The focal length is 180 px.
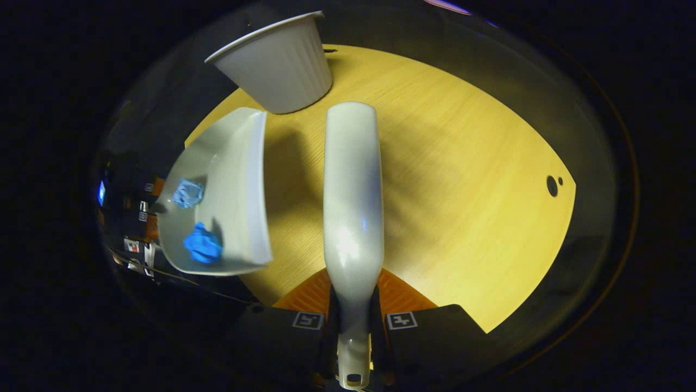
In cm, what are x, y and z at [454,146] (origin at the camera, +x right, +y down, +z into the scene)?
(14.9, -8.7, 20.2)

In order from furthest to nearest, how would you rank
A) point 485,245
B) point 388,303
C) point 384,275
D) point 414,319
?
point 485,245
point 384,275
point 388,303
point 414,319

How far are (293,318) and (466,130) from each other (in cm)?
30.7

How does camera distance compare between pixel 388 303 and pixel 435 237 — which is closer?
pixel 388 303

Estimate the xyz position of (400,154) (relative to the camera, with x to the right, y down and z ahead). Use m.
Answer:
(0.065, -0.066, 0.205)

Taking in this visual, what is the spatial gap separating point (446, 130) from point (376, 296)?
244mm

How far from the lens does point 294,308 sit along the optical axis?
7.5 cm

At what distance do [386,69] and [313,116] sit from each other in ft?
0.516

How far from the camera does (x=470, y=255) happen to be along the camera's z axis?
199 millimetres

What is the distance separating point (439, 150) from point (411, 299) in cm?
20.4

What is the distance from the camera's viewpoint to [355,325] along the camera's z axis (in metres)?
0.086

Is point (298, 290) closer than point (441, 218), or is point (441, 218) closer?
point (298, 290)

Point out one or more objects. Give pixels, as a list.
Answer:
- grey-handled broom (352,190)

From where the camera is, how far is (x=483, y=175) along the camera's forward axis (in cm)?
20.0

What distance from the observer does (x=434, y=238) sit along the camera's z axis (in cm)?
20.4

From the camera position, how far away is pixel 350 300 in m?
0.090

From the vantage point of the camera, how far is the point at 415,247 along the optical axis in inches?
8.07

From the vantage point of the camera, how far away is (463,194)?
0.665 feet
